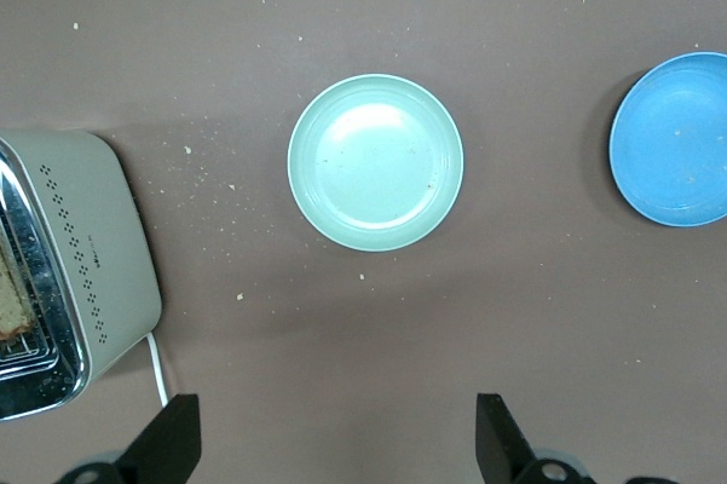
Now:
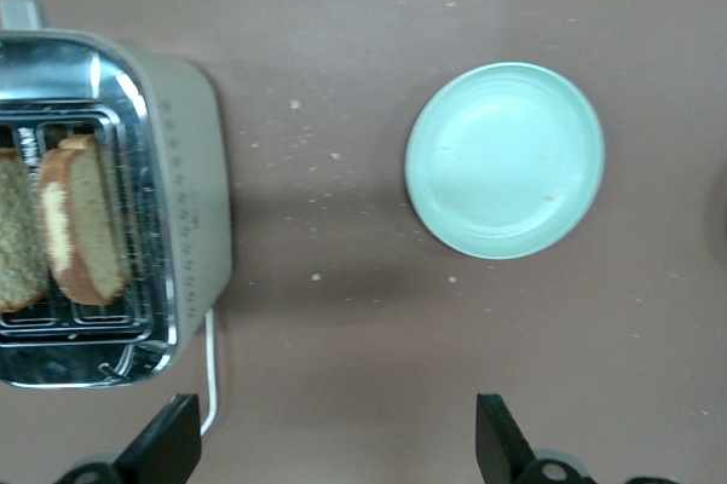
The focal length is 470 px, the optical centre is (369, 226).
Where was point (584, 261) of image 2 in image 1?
[480, 238]
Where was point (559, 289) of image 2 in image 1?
[464, 268]
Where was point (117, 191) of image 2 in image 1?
[10, 245]
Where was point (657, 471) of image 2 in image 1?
[610, 427]
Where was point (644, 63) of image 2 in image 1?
[483, 51]
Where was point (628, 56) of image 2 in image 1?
[467, 48]
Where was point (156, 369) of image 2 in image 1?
[74, 391]
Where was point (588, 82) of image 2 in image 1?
[438, 78]
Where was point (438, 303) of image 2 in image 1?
[355, 300]
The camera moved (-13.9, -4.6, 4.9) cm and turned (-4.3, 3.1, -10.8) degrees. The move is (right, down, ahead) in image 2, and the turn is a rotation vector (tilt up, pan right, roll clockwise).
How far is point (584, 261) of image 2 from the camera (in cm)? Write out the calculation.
Match in image 1: (480, 238)
Lens distortion: small
Corrected for the turn = (480, 238) rotated by (4.3, -3.1, 10.8) degrees = (453, 221)
Parallax in x = 453 − 584 = -131 px
Pixels from centre = 453 − 369 = 84 px
Depth = (focal length × move right − pixels from centre × move ahead) / parallax = (470 × (-13.9) − 84 × 4.9) / (-131) = (-6533 − 411.6) / (-131) = -6944.6 / (-131) = 53.0 cm
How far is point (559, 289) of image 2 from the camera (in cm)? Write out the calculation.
Match in image 1: (464, 268)
Lens distortion: small
Corrected for the turn = (464, 268) rotated by (4.3, -3.1, 10.8) degrees = (431, 247)
Parallax in x = 431 − 559 = -128 px
Pixels from centre = 431 − 369 = 62 px
Depth = (focal length × move right − pixels from centre × move ahead) / parallax = (470 × (-13.9) − 62 × 4.9) / (-128) = (-6533 − 303.8) / (-128) = -6836.8 / (-128) = 53.4 cm
